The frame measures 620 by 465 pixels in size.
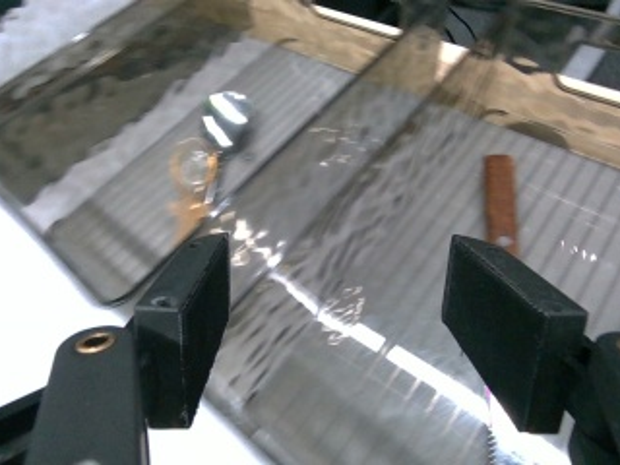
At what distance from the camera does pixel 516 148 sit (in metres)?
0.270

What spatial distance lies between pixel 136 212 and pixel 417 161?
183 millimetres

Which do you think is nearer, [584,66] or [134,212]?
[584,66]

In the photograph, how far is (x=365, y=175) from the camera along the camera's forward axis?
0.182 metres

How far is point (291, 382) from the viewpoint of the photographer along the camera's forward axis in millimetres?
206

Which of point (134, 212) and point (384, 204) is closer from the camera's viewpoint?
point (384, 204)

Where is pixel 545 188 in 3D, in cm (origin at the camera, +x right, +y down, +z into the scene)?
(13.8, -2.6, 25.1)

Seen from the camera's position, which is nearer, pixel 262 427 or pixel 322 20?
pixel 262 427

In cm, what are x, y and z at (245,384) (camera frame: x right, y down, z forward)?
(-3.1, 7.3, 20.2)

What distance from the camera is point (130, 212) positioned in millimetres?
280

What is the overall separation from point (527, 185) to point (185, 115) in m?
0.248

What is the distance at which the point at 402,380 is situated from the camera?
200 millimetres

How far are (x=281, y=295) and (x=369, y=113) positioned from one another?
0.122 meters

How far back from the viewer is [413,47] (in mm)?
246

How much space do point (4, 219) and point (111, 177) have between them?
0.080 metres

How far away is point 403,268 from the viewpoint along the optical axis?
231mm

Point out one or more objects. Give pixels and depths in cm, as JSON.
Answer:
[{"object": "brown-handled knife", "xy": [500, 206], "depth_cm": 24.1}]

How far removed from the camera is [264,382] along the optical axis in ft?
0.681
